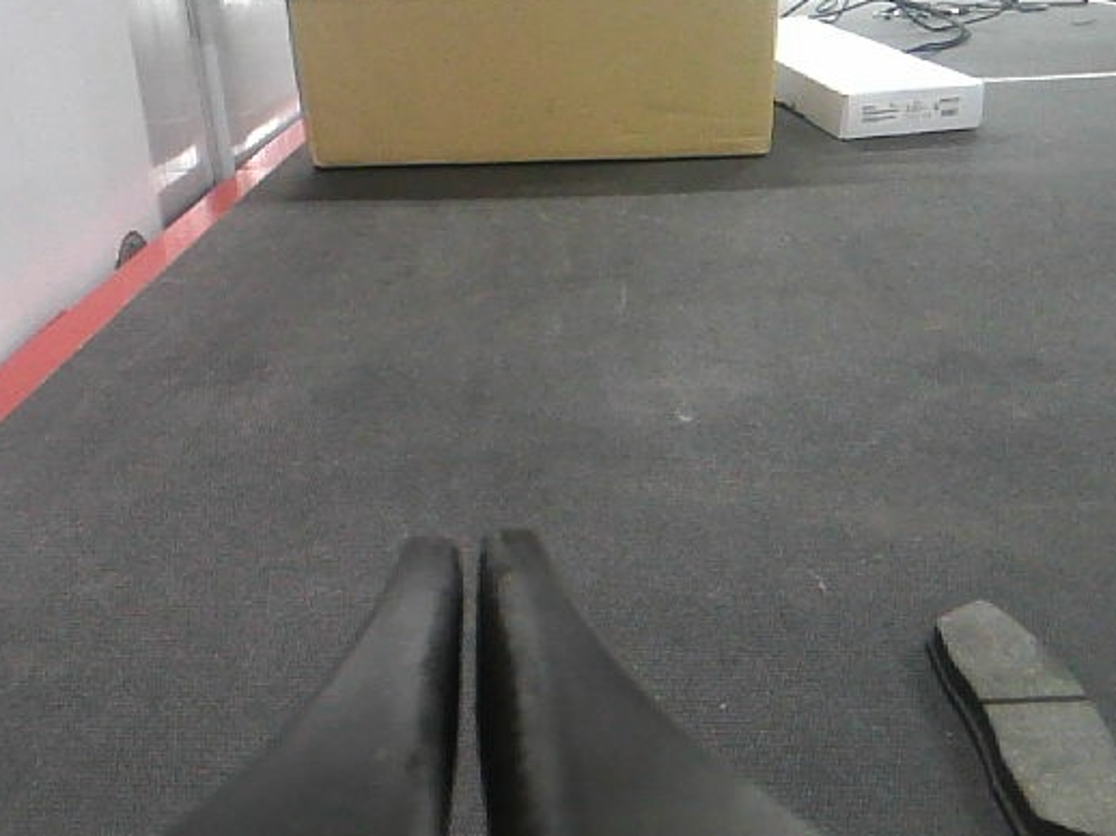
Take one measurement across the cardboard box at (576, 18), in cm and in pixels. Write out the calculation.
Physical size ~ 45.7 cm
Edges: (287, 18), (776, 18)
Size in pixels = 776 - 287 = 489 px
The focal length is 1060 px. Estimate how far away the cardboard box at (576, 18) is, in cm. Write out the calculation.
Depth = focal length * physical size / size in pixels = 1060 * 45.7 / 489 = 99.1 cm
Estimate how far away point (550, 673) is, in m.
0.086
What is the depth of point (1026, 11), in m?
1.871
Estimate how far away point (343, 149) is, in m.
1.080
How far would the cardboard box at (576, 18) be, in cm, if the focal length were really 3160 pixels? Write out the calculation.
Depth = focal length * physical size / size in pixels = 3160 * 45.7 / 489 = 295.3 cm
